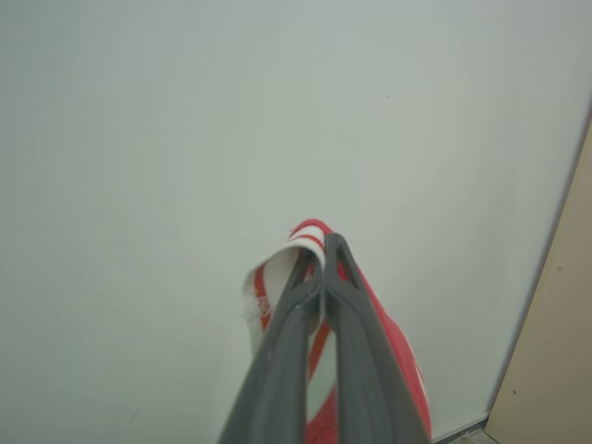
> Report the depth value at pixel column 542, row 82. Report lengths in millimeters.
588 millimeters
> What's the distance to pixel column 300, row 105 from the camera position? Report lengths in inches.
17.0 inches
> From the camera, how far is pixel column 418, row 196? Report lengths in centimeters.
56.5 centimeters
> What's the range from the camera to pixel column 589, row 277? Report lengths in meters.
0.691 meters
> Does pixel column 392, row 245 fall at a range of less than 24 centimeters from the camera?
no
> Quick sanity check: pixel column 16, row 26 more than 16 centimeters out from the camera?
yes
